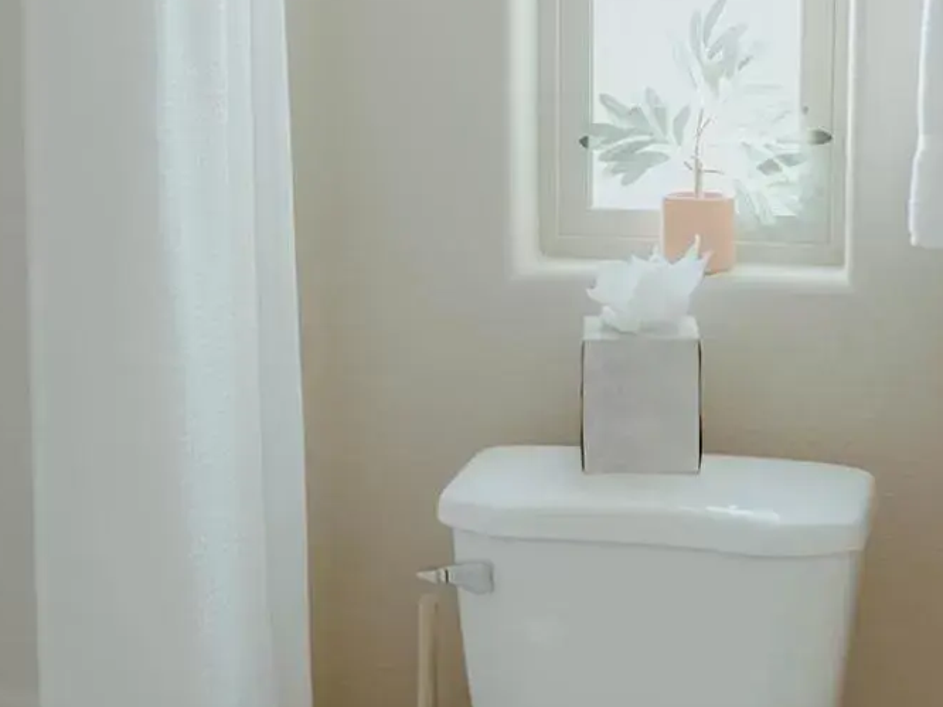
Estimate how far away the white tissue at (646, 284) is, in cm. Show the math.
Edge pixels: (588, 292), (706, 269)
Physical size ≈ 13.0 cm
Apparent size = √((706 − 588)² + (292 − 269)²) = 120 px
Focal length ≈ 1940 px
Depth = focal length × physical size / apparent size = 1940 × 13.0 / 120 = 210.2 cm
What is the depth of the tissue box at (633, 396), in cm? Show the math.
Edge pixels: (641, 331), (641, 475)
Physical size ≈ 15.6 cm
Apparent size = 475 − 331 = 144 px
Depth = focal length × physical size / apparent size = 1940 × 15.6 / 144 = 210.2 cm
